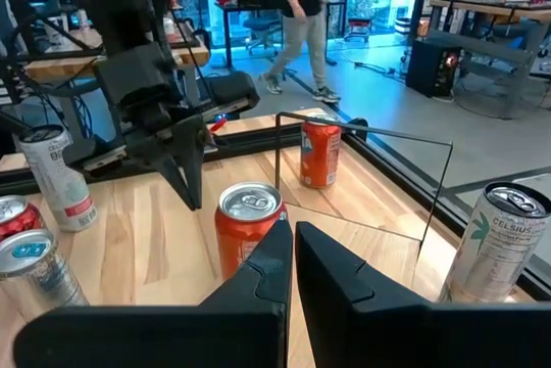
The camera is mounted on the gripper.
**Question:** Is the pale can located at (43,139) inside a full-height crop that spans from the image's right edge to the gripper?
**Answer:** No

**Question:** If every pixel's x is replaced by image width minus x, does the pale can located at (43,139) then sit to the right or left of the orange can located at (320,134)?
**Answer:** Right

